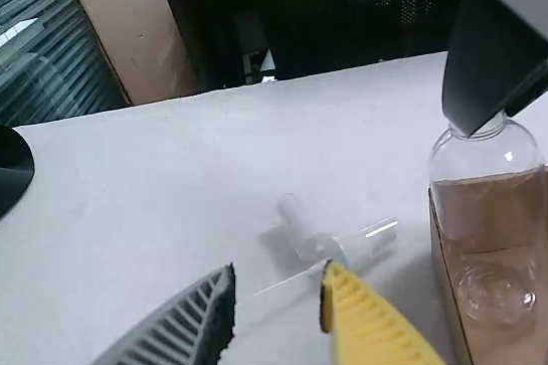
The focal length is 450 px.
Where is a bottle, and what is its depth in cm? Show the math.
Position in the image: (487, 174)
Edges: (438, 222), (545, 218)
Span in the image = sqrt((545 - 438)^2 + (222 - 218)^2) = 107 px
Real span ≈ 4.2 cm
Depth = focal length * real span / span in the image = 450 * 4.2 / 107 = 17.7 cm
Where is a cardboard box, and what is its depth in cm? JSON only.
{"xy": [501, 362], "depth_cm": 21.3}
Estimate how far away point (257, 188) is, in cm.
35.1
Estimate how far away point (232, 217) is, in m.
0.331
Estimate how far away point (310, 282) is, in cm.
27.2
